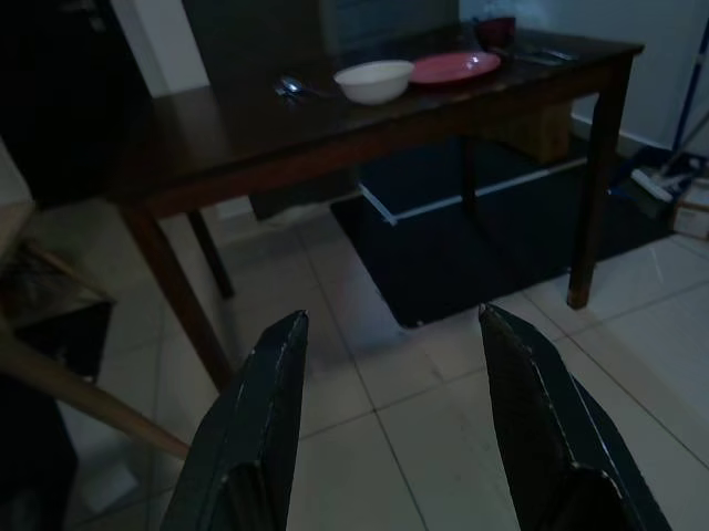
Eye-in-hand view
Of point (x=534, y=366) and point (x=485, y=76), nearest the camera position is point (x=534, y=366).
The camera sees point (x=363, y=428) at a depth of 1038 mm.
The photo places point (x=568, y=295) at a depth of 1221 mm.
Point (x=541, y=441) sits 75 mm from the camera.
